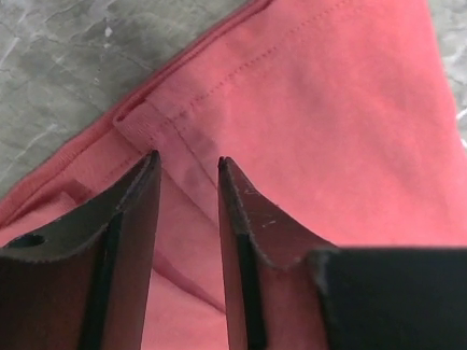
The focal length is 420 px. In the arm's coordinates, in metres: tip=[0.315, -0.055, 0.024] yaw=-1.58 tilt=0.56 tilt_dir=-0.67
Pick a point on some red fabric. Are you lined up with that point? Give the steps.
Red fabric: pixel (317, 85)
Where the gripper would land: (178, 148)
Gap right in the image ≈ 0.059 m
Gap up in the image ≈ 0.018 m
Image right, in the arm's axes = (cos(yaw), sin(yaw)) = (cos(-1.58), sin(-1.58)) = (-0.009, -1.000)
Image up, in the arm's axes = (-sin(yaw), cos(yaw)) = (1.000, -0.009)
Move = gap right * image right + gap up * image up = 0.059 * (-0.009, -1.000) + 0.018 * (1.000, -0.009) = (0.017, -0.059) m
Goal = tip + move = (0.315, -0.055) + (0.017, -0.059) = (0.332, -0.114) m
Length of the move = sqrt(0.017^2 + (-0.059)^2) = 0.061 m
Lined up (within 0.02 m)? 0.061 >= 0.02, so no
